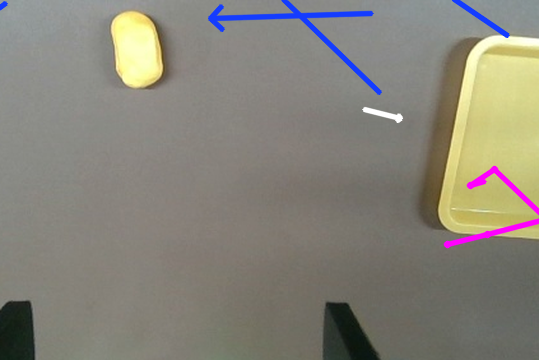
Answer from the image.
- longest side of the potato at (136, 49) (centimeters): 9.5
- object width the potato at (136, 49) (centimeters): 5.7
